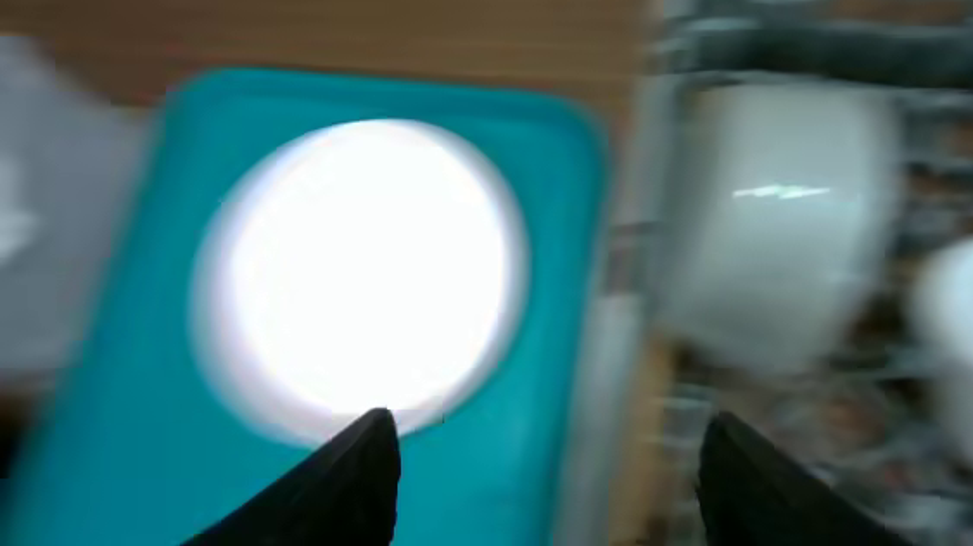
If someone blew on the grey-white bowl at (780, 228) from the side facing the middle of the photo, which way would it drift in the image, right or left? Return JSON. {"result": "right"}
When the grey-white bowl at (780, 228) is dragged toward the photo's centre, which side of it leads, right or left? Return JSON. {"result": "left"}
